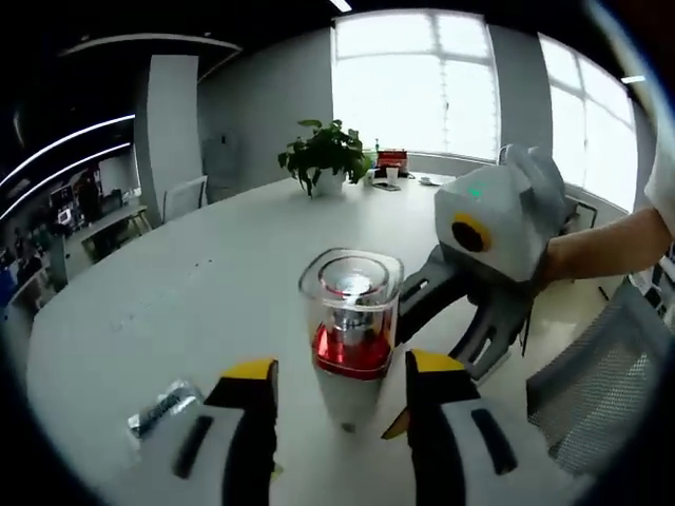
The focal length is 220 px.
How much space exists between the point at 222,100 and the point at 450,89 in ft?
10.02

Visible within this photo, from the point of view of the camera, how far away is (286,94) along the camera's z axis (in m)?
2.12

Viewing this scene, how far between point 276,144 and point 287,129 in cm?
25.0

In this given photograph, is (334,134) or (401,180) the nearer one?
(334,134)

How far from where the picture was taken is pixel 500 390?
0.518 feet

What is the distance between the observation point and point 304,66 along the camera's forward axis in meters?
1.90

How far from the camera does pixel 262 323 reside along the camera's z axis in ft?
0.92

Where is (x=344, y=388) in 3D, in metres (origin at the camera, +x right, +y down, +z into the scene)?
(0.001, 0.069, 0.097)

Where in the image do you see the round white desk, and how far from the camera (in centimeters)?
[158, 295], 32.2 centimeters

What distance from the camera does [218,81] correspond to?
2.26 m

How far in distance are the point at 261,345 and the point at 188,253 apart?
401mm

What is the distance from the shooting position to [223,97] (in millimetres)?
2360

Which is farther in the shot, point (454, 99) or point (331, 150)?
point (454, 99)

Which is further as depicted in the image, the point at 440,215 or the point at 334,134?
the point at 334,134

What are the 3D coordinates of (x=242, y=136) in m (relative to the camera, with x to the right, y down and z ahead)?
(-1.370, -1.593, 2.542)

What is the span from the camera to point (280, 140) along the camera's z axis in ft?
7.91

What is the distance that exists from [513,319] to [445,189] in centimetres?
9.2

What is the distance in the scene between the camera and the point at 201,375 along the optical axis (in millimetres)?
193
